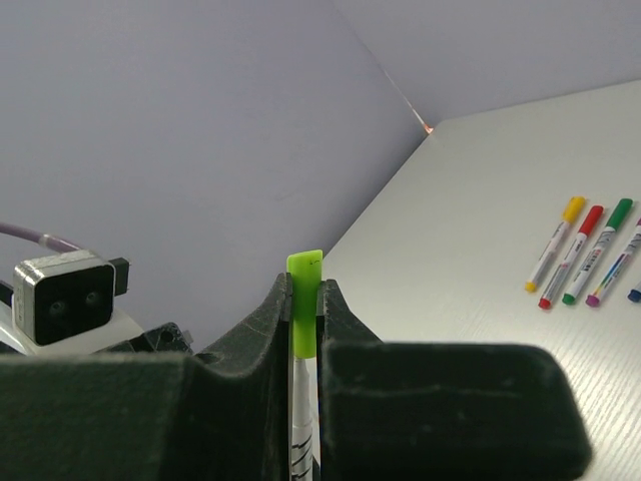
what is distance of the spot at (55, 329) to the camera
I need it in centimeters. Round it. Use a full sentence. In this image, the depth of the spot at (55, 329) is roughly 21 centimeters.
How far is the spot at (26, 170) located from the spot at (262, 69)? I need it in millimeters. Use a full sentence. Measured in 3D, the distance from the spot at (26, 170) to the spot at (262, 69) is 449 millimeters.
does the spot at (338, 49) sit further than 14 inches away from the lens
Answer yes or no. yes
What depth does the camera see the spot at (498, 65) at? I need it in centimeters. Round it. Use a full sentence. The range from the camera to the spot at (498, 65) is 70 centimeters.
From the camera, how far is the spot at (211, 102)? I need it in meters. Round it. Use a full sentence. In this image, the depth of the spot at (211, 102) is roughly 0.75 meters.
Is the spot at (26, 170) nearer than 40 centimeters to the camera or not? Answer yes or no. no
